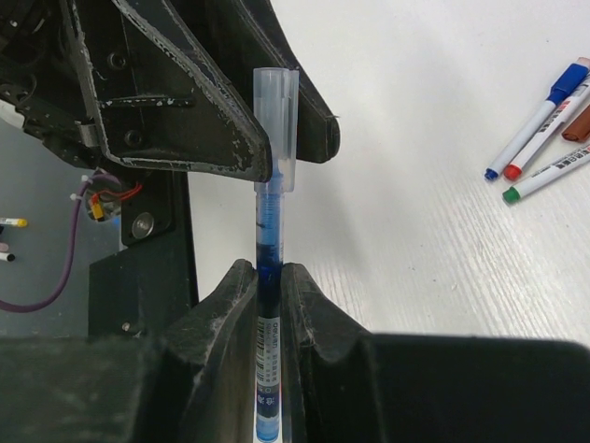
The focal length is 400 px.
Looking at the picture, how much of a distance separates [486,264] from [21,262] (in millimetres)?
538

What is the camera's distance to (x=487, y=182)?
12.14 inches

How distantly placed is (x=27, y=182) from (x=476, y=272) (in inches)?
23.31

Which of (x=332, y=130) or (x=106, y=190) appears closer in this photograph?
(x=332, y=130)

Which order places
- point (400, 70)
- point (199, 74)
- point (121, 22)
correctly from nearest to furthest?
point (199, 74) < point (121, 22) < point (400, 70)

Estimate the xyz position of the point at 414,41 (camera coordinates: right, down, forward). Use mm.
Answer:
(112, -168, 380)

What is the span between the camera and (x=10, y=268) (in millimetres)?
512

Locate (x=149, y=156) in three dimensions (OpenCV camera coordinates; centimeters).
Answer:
(-5.6, -2.5, 15.3)

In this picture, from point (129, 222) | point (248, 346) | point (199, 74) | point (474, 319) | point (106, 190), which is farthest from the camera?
point (106, 190)

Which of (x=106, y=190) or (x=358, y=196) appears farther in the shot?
(x=106, y=190)

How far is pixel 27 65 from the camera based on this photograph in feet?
0.772

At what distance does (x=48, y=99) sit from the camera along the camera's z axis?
25.0cm

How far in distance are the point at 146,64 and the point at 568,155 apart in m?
0.281

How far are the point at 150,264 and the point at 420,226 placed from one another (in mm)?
269

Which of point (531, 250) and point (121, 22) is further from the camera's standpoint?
point (531, 250)

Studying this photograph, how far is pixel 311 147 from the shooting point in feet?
0.445

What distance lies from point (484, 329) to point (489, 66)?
0.214m

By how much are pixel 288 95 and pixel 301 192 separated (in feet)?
0.824

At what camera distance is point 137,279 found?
1.353ft

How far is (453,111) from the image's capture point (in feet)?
1.114

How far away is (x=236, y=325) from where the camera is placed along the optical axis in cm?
8.6

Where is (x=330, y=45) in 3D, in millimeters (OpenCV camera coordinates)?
(36, -184, 421)

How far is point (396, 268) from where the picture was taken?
0.314 meters
